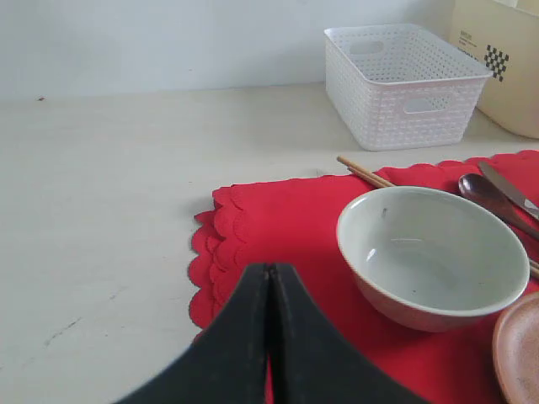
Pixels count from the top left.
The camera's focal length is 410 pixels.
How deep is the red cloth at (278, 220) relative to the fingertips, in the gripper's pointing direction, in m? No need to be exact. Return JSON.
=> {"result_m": 0.25}
